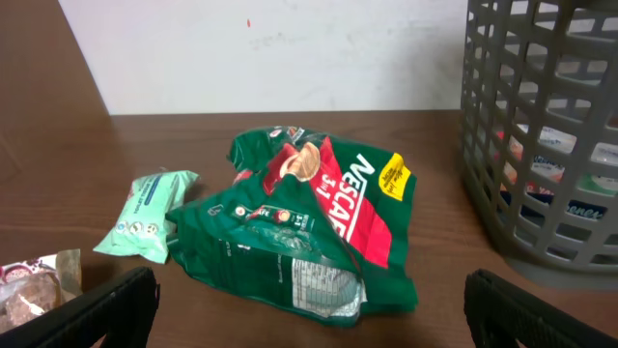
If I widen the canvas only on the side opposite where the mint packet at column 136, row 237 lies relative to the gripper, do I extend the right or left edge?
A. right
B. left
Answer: A.
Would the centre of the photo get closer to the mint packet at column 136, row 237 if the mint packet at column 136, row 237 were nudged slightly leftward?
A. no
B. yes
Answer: A.
